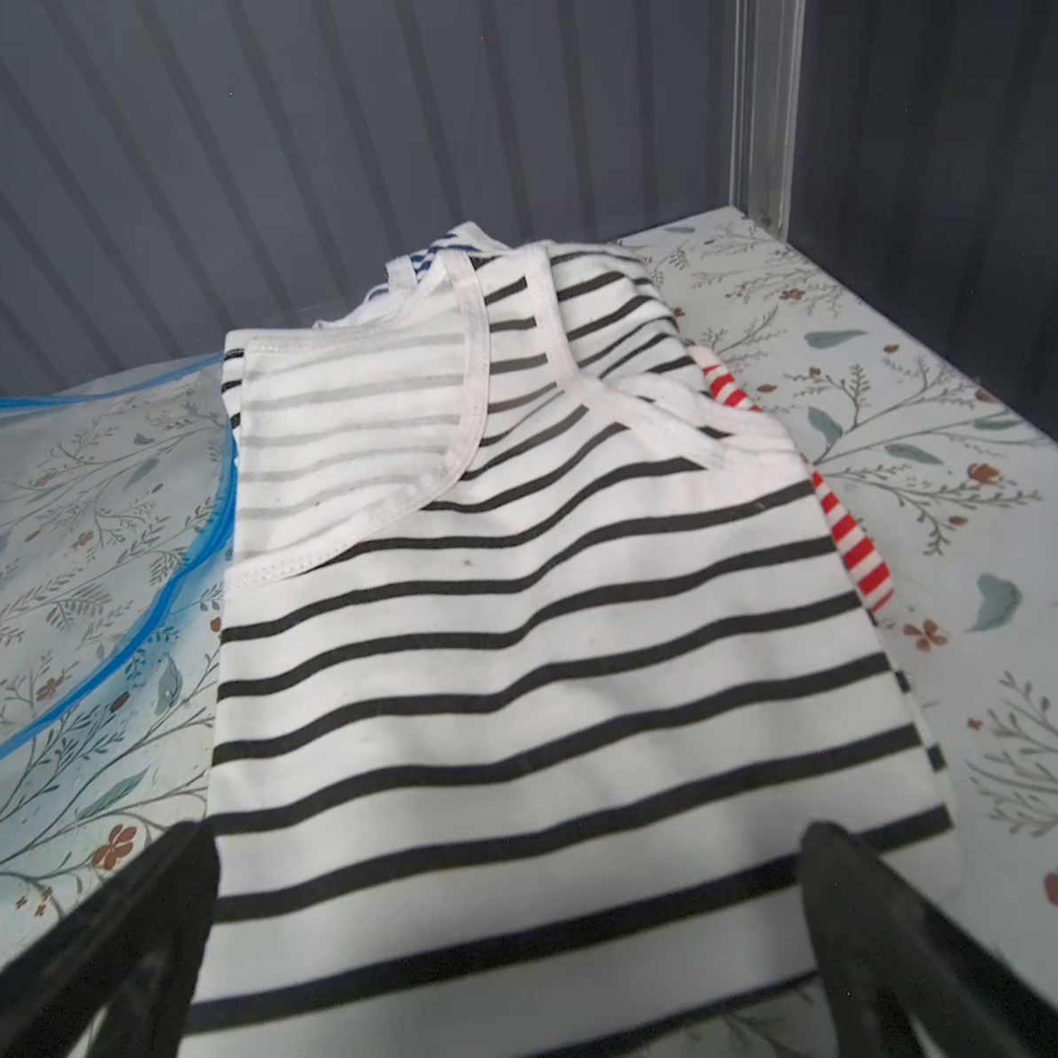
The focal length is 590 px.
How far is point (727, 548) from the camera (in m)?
0.182
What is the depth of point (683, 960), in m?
0.122
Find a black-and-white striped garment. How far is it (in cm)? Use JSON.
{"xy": [558, 685], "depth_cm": 15.4}
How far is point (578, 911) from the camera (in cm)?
12.4
